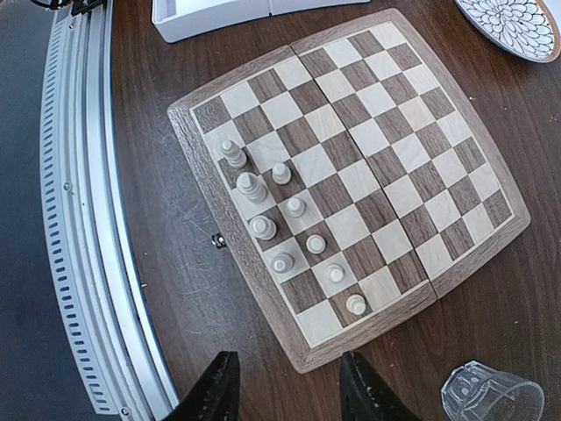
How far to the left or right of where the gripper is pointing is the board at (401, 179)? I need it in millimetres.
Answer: 102 right
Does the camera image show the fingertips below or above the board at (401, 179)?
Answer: below
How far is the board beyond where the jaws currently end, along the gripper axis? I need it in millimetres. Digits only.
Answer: 180
